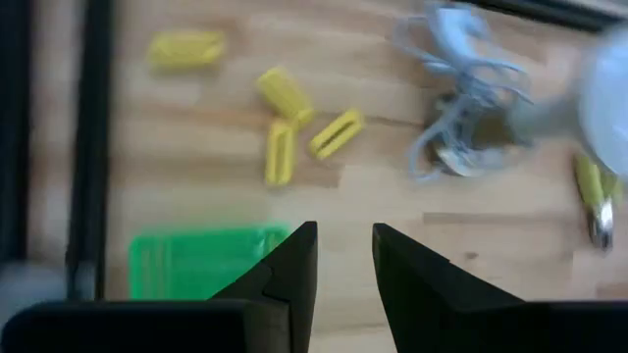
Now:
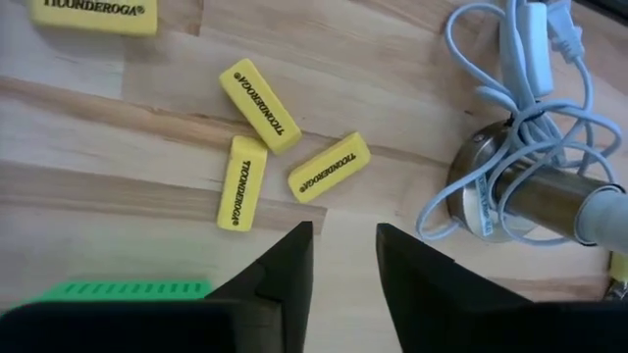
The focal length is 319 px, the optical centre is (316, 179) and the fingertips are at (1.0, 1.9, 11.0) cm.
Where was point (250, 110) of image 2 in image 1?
[278, 99]
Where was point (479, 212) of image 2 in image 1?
[453, 154]
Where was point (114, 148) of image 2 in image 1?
[194, 137]
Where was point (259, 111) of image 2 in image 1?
[284, 99]
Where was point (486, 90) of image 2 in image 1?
[430, 64]
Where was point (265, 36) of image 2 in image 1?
[281, 55]
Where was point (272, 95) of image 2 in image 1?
[291, 88]
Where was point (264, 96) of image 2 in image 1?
[285, 90]
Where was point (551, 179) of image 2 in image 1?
[498, 115]
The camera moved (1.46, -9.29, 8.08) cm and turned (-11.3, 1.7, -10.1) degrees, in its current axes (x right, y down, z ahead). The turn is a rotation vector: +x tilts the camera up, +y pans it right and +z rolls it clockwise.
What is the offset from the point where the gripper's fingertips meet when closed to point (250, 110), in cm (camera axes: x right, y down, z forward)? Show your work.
Same point in image 1: (278, 99)
Lens distortion: small
Without the rotation = (278, 99) rotated by (11.3, -1.7, 10.1) degrees = (287, 21)
Parallax in y = 21 - 110 = -89 px
Pixels from centre = 21 - 179 = -158 px
Depth = (focal length · move down - pixels from centre · move ahead) / parallax = (319 · (-9.29) - (-158) · 8.08) / (-89) = (-2963.51 - (-1276.64)) / (-89) = -1686.87 / (-89) = 19.0 cm
Right of the camera = (x - centre x) · depth / focal length = (250 - 316) · 19.0 / 319 = -3.9 cm
Down from the camera = (y - centre y) · depth / focal length = (110 - 179) · 19.0 / 319 = -4.1 cm
From the fingertips = (right, down, depth) - fingertips = (-3.9, -4.1, 19.0) - (1.0, 1.9, 11.0) = (-4.9, -6.0, 8.0) cm
Between the fingers? no
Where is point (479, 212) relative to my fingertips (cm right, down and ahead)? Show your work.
Same point in image 1: (453, 154)
Lens distortion: small
Without the rotation = (453, 154) rotated by (11.3, -1.7, 10.1) degrees = (453, 114)
Parallax in y = 114 - 212 = -98 px
Pixels from centre = 114 - 179 = -65 px
Depth = (focal length · move down - pixels from centre · move ahead) / parallax = (319 · (-9.29) - (-65) · 8.08) / (-98) = (-2963.51 - (-525.2)) / (-98) = -2438.31 / (-98) = 24.9 cm
Right of the camera = (x - centre x) · depth / focal length = (479 - 316) · 24.9 / 319 = 12.7 cm
Down from the camera = (y - centre y) · depth / focal length = (212 - 179) · 24.9 / 319 = 2.6 cm
From the fingertips = (right, down, depth) - fingertips = (12.7, 2.6, 24.9) - (1.0, 1.9, 11.0) = (11.7, 0.7, 13.9) cm
Between the fingers? no
